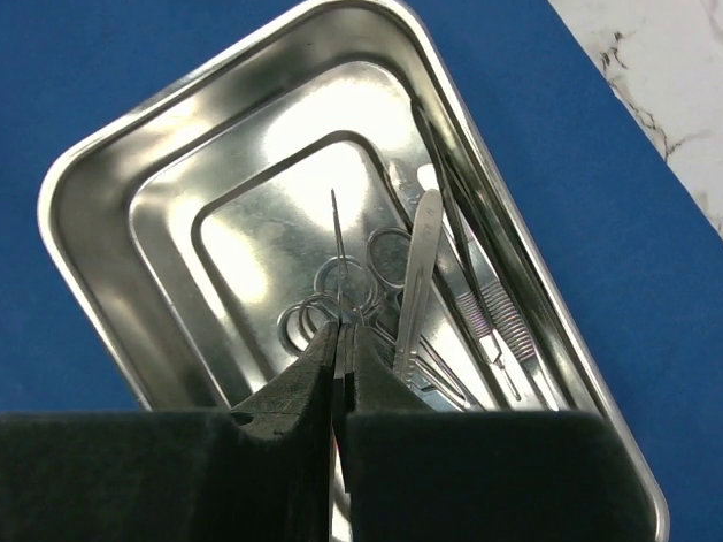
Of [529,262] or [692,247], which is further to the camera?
[692,247]

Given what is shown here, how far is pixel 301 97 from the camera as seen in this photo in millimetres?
198

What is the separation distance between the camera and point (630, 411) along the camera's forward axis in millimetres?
199

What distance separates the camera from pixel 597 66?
0.628ft

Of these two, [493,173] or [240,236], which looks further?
[240,236]

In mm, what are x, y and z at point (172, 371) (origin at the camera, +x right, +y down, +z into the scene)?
(-83, 44, 197)

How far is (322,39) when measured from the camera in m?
0.173

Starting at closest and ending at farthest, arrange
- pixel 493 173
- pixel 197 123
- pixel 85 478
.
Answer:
pixel 85 478
pixel 493 173
pixel 197 123

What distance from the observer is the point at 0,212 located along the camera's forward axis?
21.5cm

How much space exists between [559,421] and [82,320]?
9.31 inches

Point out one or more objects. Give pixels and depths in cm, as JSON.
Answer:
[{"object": "flat steel handle", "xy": [420, 267], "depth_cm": 19.7}, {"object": "thin pointed steel instrument", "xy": [336, 219], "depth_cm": 20.3}]

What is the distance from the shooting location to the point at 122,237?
0.681ft

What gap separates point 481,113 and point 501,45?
29 mm

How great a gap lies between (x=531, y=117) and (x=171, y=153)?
157 millimetres

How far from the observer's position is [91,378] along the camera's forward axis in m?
0.219

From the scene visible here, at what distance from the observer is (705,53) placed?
18.8 cm

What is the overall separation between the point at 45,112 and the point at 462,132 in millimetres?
191

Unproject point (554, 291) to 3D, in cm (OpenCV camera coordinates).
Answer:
(6.8, 0.7, 15.9)
